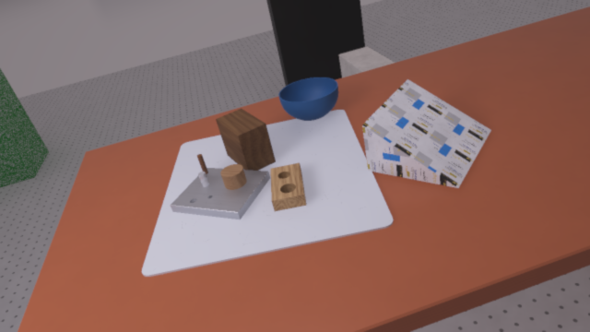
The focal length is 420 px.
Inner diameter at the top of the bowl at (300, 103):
10 cm
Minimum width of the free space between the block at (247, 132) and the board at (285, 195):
4 cm
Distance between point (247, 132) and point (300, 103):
13 cm
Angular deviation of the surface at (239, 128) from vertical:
89 degrees
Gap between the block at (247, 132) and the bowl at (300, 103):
8 cm
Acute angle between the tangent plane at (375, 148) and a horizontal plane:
90 degrees
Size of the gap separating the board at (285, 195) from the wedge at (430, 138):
9 cm
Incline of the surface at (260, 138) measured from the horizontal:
90 degrees
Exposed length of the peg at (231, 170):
2 cm
